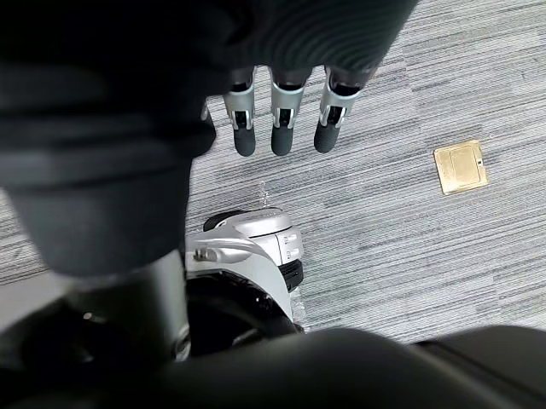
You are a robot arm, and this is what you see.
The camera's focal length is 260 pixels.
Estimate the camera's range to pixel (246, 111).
roughly 0.15 m
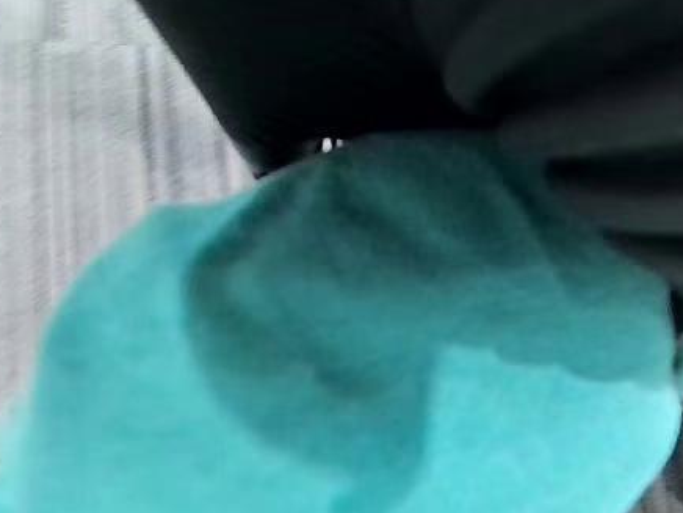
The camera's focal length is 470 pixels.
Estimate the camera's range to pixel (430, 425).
roughly 0.08 m
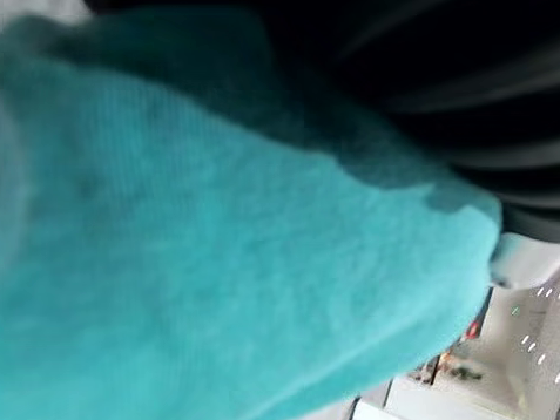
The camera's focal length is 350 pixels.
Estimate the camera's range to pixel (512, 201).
roughly 0.08 m
